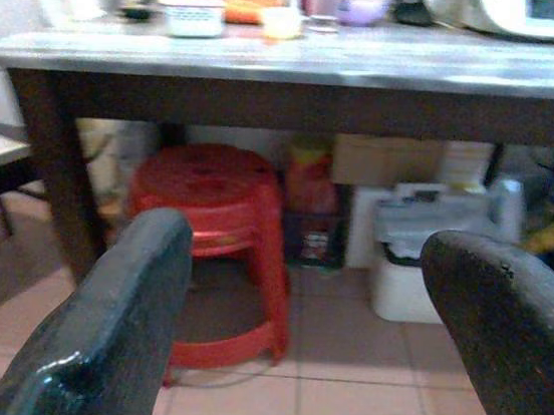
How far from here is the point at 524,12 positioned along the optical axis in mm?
829

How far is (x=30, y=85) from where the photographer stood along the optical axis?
0.602 m

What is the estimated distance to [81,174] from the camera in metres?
0.719

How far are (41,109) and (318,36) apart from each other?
49.3 centimetres

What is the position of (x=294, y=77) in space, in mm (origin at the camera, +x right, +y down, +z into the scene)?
(24, -169, 533)

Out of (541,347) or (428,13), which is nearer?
(541,347)

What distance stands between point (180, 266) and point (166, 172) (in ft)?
2.546

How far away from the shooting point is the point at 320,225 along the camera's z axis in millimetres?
1211

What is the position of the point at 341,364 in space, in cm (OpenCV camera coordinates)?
(15.7, 37.9, 97.4)

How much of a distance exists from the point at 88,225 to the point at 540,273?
2.615 feet

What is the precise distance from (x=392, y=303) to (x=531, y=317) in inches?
41.05

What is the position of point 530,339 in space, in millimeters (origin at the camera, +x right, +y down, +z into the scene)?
(41, 21, 64)

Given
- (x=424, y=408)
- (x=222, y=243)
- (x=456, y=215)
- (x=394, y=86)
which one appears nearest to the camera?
(x=394, y=86)

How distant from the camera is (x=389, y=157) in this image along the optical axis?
108.6 centimetres

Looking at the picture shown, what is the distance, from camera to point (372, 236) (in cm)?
118.0

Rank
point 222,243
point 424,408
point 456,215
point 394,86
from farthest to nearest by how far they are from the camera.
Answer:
point 456,215 → point 424,408 → point 222,243 → point 394,86

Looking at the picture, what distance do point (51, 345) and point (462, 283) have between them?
77mm

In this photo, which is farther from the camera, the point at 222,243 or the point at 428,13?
the point at 428,13

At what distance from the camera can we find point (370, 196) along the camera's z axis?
1.119 metres

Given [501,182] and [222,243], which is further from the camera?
[501,182]

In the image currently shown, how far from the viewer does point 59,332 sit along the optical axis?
60mm

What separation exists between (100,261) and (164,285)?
0.013 m

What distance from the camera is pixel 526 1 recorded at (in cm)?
83.2
